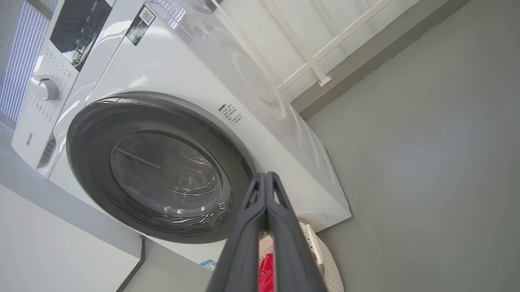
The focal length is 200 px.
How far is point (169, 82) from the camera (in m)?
0.389
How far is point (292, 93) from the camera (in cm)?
124.2
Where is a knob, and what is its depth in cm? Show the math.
Location: (44, 87)
Endpoints: (43, 75), (43, 101)
Apparent size = 101 - 75 = 26 px
Real size ≈ 5.6 cm
Distance = focal length × real size / apparent size = 200 × 5.6 / 26 = 43.1 cm
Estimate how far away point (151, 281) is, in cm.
122.9
